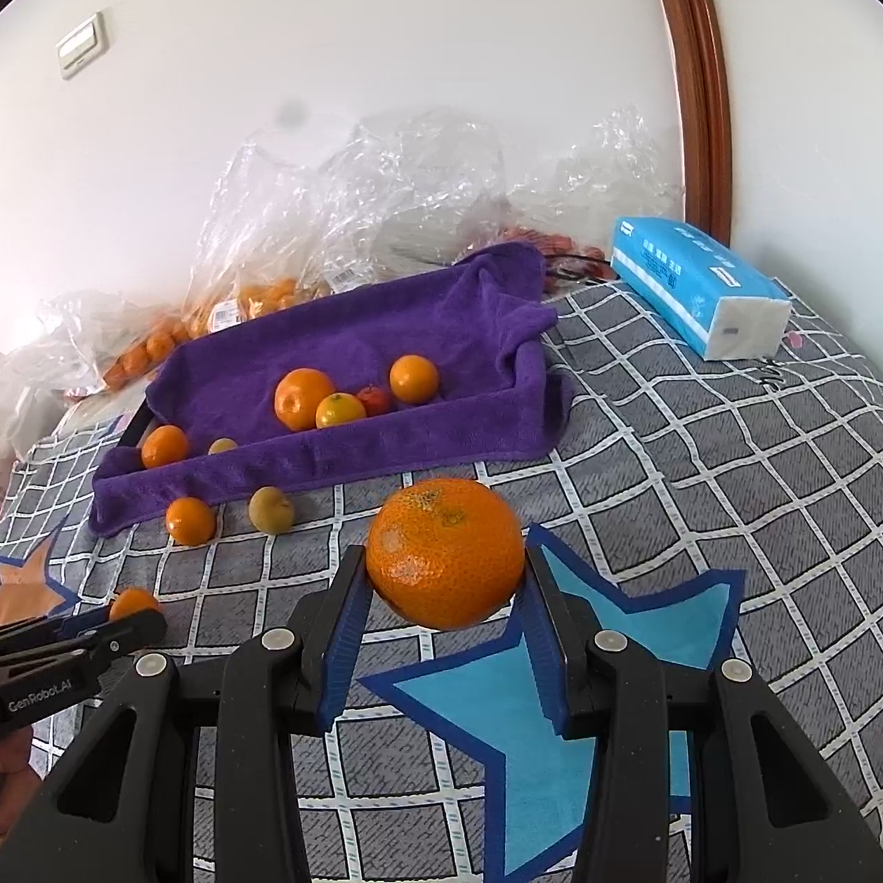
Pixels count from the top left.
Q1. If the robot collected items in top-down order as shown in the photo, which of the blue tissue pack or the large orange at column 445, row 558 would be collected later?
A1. the large orange

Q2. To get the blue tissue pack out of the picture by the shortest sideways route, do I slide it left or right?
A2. right

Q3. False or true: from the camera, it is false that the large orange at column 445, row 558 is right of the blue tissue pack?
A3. true

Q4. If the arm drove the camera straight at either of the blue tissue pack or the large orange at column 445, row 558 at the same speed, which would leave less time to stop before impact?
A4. the large orange

